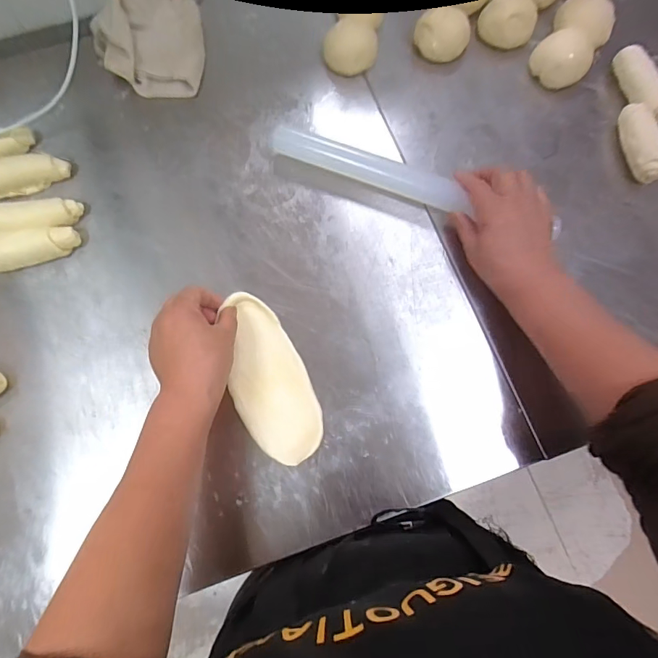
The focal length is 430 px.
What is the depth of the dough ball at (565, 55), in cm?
52.2
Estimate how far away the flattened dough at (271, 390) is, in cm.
41.7
